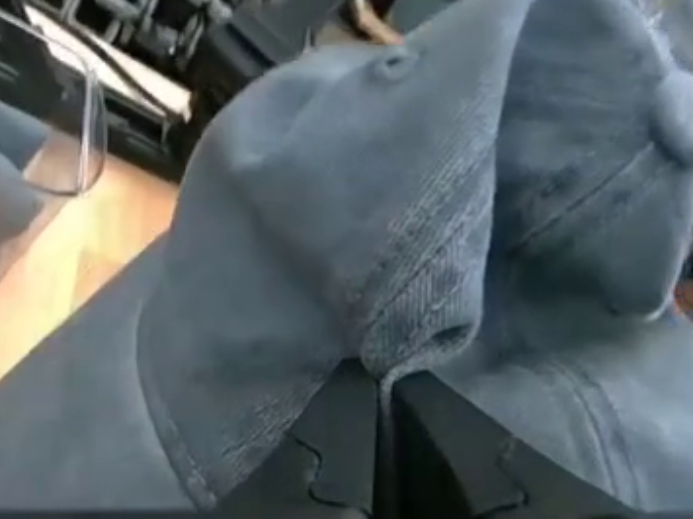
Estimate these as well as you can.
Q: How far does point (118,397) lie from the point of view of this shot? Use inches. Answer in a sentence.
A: Looking through the camera, point (118,397) is about 4.6 in away.
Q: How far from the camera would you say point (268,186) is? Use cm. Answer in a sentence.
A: Point (268,186) lies at roughly 11.6 cm from the camera.
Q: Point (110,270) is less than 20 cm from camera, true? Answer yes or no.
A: No.
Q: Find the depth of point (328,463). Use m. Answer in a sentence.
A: Point (328,463) sits 0.067 m from the camera.
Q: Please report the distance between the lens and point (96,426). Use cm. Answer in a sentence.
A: In camera coordinates, point (96,426) has a depth of 11.6 cm.
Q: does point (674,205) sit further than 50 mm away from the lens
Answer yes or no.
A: Yes.
